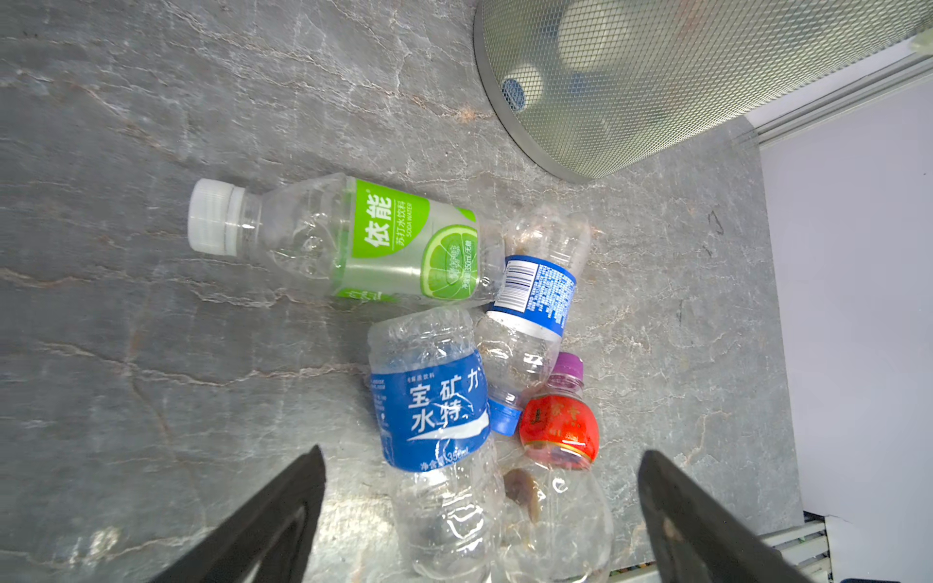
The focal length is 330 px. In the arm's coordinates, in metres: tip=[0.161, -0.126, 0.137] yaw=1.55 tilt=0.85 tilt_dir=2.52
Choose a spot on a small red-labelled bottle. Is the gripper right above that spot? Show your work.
Small red-labelled bottle: at (559, 428)
Spot straight below the gripper: (353, 415)
Gap right in the image ≈ 0.127 m
Gap up in the image ≈ -0.012 m
Image right, in the arm's axes = (cos(yaw), sin(yaw)) = (cos(1.55), sin(1.55)) = (0.021, 1.000)
Image up, in the arm's axes = (-sin(yaw), cos(yaw)) = (-1.000, 0.021)
Move = gap right × image right + gap up × image up = 0.127 × (0.021, 1.000) + (-0.012) × (-1.000, 0.021) = (0.015, 0.127) m
New position = tip + move = (0.161, -0.126) + (0.015, 0.127) = (0.176, 0.001) m
Distance to move = √(0.015² + 0.127²) = 0.128 m
Lined up (within 0.02 m)? 0.128 ≥ 0.02, so no
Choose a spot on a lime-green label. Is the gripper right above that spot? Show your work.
Lime-green label: at (416, 241)
Spot straight below the gripper: (353, 415)
Gap right in the image ≈ 0.012 m
Gap up in the image ≈ 0.090 m
Image right, in the arm's axes = (cos(yaw), sin(yaw)) = (cos(1.55), sin(1.55)) = (0.021, 1.000)
Image up, in the arm's axes = (-sin(yaw), cos(yaw)) = (-1.000, 0.021)
Move = gap right × image right + gap up × image up = 0.012 × (0.021, 1.000) + 0.090 × (-1.000, 0.021) = (-0.090, 0.014) m
New position = tip + move = (0.161, -0.126) + (-0.090, 0.014) = (0.071, -0.112) m
Distance to move = √((-0.090)² + 0.014²) = 0.091 m
Lined up (within 0.02 m)? 0.091 ≥ 0.02, so no
